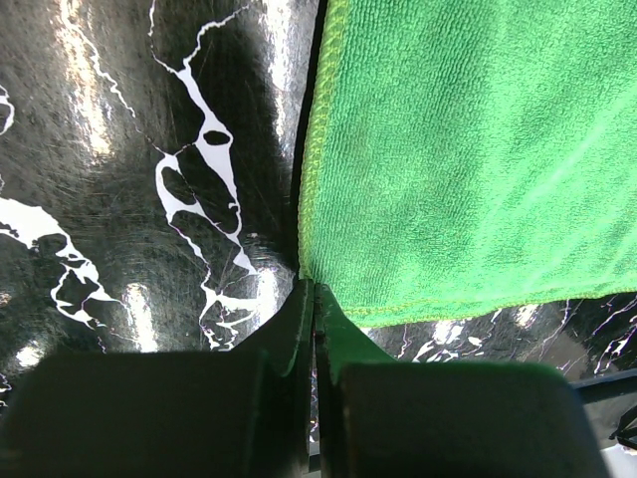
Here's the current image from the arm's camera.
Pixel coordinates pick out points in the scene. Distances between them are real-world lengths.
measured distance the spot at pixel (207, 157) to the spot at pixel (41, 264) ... 64 mm
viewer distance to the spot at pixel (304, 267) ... 147 mm
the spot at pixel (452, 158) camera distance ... 134 mm
